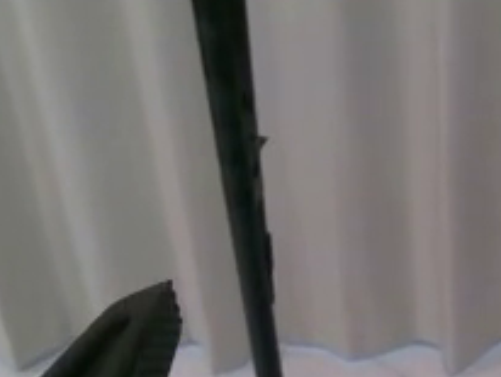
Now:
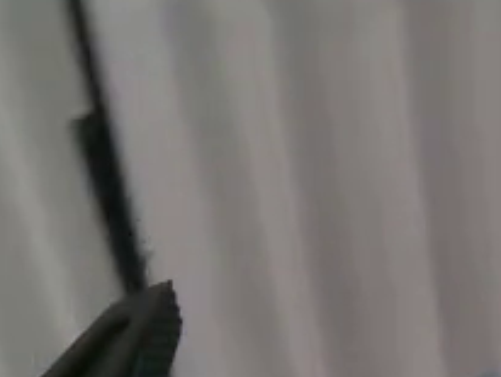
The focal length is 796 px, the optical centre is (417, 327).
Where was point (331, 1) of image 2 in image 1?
out of view
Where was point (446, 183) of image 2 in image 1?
out of view
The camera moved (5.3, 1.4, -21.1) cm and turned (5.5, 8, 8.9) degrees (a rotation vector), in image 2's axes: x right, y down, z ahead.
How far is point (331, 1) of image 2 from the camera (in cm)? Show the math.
Match in image 1: out of view, so can't triangulate
Estimated depth: about 131.5 cm
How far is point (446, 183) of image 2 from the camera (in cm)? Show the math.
Match in image 1: out of view, so can't triangulate
Estimated depth: about 146.9 cm
